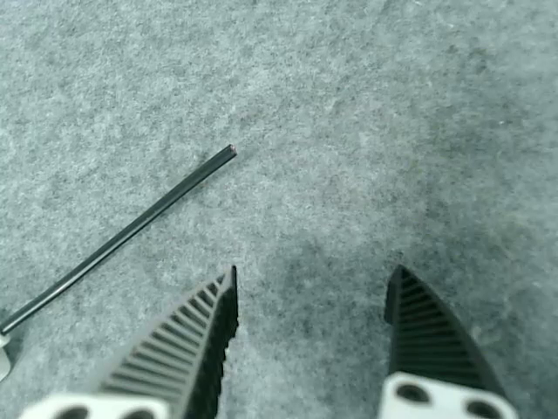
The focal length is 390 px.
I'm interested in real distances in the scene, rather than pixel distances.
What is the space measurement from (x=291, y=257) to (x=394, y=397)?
94 millimetres

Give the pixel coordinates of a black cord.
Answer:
(132, 230)

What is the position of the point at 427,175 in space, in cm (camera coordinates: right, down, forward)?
(6.1, -1.4, 16.0)

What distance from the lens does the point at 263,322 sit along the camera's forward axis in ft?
0.52

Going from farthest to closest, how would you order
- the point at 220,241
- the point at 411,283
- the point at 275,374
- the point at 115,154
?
the point at 115,154 → the point at 220,241 → the point at 275,374 → the point at 411,283

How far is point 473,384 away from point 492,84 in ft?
0.44

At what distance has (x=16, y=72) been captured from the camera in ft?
0.77

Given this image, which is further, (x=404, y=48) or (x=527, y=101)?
(x=404, y=48)

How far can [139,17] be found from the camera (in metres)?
0.22

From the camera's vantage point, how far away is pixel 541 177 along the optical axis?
0.493 feet

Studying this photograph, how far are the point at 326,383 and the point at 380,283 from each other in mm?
42

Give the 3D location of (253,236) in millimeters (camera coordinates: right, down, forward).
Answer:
(-10, 11, 169)

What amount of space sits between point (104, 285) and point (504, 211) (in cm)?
17.1

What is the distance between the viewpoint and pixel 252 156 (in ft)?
0.59

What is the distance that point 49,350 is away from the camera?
176mm

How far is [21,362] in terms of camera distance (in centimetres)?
17.7

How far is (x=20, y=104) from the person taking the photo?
225 millimetres

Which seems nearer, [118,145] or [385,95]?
[385,95]
